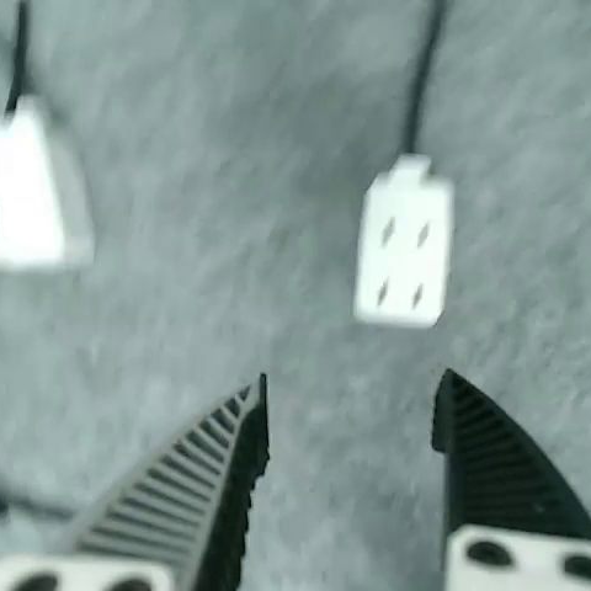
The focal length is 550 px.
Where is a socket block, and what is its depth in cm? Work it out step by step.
Location: (404, 246)
Edge pixels: (360, 235), (449, 245)
Apparent span = √((449 − 360)² + (245 − 235)²) = 90 px
Real span ≈ 3.1 cm
Depth = focal length × real span ÷ apparent span = 550 × 3.1 ÷ 90 = 18.9 cm
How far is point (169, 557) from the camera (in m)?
0.077
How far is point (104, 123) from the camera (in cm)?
21.6
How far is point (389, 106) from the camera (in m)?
0.204
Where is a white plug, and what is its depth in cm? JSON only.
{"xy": [27, 202], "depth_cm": 19.2}
